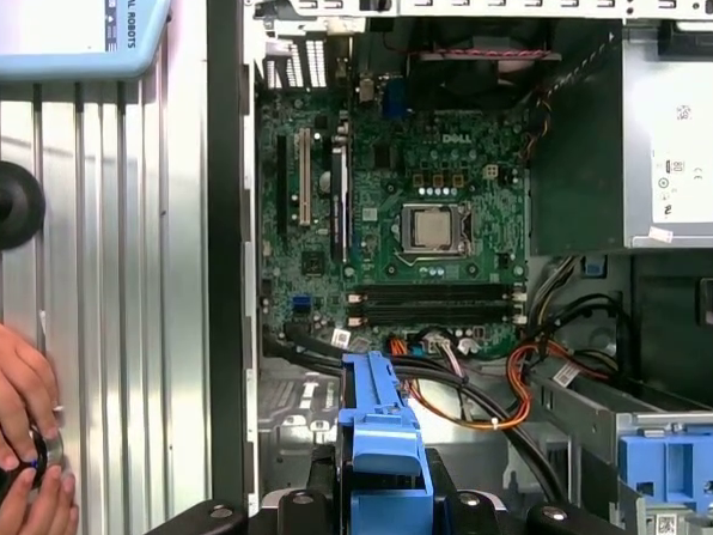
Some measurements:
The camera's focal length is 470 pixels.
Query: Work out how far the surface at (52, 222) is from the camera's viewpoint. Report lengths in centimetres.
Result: About 44.2 cm
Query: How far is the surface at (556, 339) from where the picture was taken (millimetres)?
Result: About 446 mm
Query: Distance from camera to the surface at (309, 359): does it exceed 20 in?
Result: Nope
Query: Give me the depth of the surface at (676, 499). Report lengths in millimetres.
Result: About 288 mm
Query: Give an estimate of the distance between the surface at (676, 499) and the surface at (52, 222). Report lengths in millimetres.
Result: About 544 mm
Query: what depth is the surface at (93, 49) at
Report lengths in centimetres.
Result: About 41.0 cm
